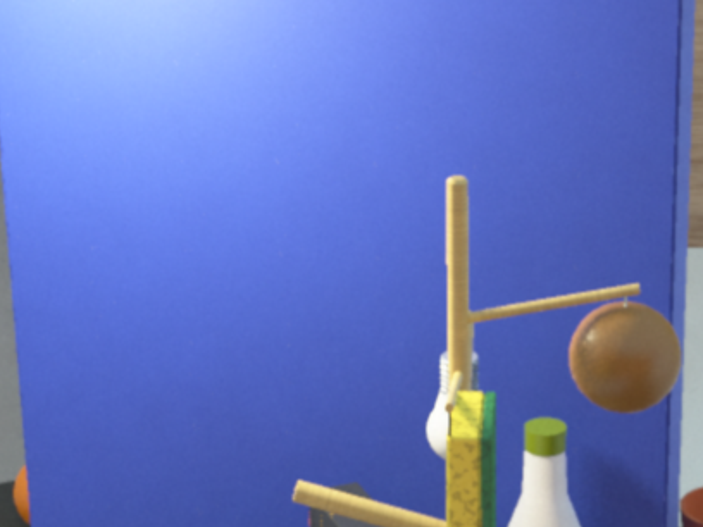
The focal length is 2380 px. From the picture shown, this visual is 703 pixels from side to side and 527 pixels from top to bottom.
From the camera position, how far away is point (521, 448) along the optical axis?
5.709 ft

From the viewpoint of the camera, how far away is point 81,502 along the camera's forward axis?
1822mm

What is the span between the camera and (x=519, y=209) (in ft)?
5.491

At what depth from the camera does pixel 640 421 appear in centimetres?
171.6

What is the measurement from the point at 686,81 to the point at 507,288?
0.686 ft

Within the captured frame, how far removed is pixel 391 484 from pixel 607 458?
16.3 cm

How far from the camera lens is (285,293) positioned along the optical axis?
1729mm

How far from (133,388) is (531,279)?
31.5 centimetres

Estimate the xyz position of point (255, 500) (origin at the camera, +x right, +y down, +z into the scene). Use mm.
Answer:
(-72, 179, 1795)

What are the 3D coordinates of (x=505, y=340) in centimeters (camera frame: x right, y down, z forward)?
(11.1, 5.5, 171.1)

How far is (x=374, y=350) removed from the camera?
1733 mm

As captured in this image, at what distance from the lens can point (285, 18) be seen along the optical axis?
1653mm

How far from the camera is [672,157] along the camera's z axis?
1.640 m

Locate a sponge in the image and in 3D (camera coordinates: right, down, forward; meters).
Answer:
(471,495), at (0.064, 0.124, 1.274)
